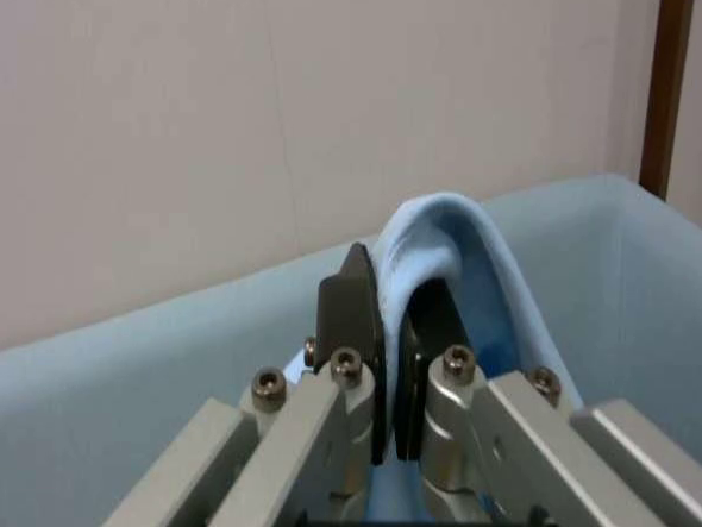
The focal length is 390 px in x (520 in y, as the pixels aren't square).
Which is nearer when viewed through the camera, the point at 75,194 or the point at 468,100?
the point at 75,194

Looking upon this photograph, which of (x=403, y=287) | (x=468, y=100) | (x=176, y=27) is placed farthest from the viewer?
(x=468, y=100)

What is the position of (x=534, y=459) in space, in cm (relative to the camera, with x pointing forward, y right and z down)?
(6.7, 3.2, 2.6)

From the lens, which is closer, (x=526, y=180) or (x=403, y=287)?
(x=403, y=287)

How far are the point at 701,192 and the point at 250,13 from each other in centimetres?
109.6

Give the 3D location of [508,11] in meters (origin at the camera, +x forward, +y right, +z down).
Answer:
(0.727, 0.291, -0.350)

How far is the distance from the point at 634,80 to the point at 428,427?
100.7 centimetres

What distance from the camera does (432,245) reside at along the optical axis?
4.65 inches

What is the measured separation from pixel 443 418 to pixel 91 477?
67.7 centimetres

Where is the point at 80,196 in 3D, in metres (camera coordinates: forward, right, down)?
(0.592, -0.428, -0.079)

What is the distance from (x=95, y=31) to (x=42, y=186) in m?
0.20

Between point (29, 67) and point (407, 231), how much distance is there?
0.67 meters

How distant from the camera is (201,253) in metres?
0.67

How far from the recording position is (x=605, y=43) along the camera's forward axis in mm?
805

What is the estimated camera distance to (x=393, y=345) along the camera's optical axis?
106mm

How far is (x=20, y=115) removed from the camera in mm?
545

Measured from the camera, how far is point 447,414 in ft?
0.29

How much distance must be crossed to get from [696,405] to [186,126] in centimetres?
93.2

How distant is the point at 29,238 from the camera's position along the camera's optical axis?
0.59m

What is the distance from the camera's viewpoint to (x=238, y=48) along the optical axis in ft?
1.99

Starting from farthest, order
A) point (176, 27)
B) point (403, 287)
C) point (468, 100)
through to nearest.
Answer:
point (468, 100)
point (176, 27)
point (403, 287)

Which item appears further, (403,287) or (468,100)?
(468,100)

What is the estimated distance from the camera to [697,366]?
0.67 metres
